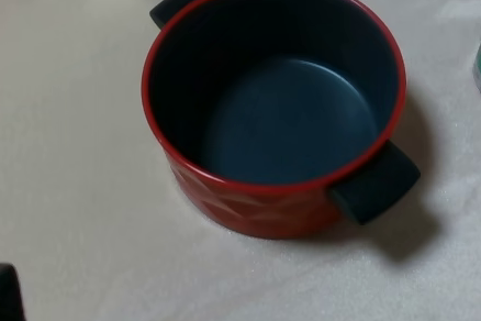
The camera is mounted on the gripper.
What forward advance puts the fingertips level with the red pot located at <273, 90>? roughly 0.314 m
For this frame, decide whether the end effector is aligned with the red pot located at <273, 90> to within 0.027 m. no
